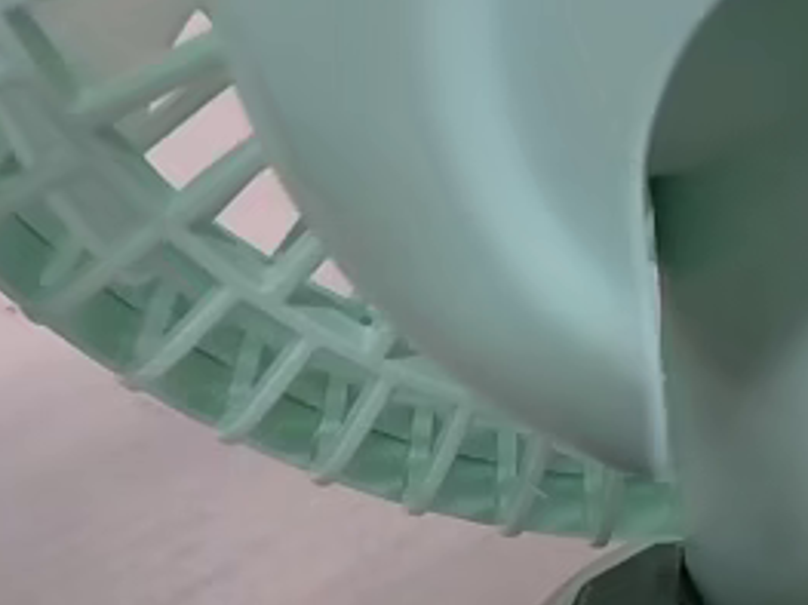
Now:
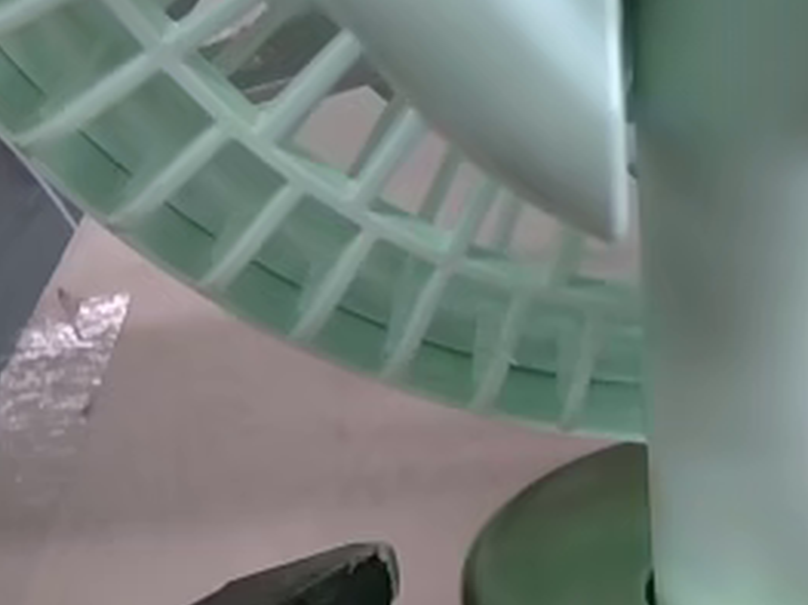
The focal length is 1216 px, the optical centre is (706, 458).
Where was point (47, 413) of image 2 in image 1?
out of view
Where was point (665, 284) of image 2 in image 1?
moved
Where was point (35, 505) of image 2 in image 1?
out of view
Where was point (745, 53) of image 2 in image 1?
moved
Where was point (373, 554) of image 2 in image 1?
on the gripper
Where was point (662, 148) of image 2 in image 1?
on the gripper
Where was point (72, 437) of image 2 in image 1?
out of view
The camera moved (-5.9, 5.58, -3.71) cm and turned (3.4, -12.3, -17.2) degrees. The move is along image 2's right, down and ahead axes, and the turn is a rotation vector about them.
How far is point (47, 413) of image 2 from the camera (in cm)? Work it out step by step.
Match in image 1: out of view, so can't triangulate
Depth by eye ≈ 28.1 cm
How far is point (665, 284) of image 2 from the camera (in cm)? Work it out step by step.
Match in image 1: it moved, so can't triangulate
Depth by eye ≈ 8.3 cm
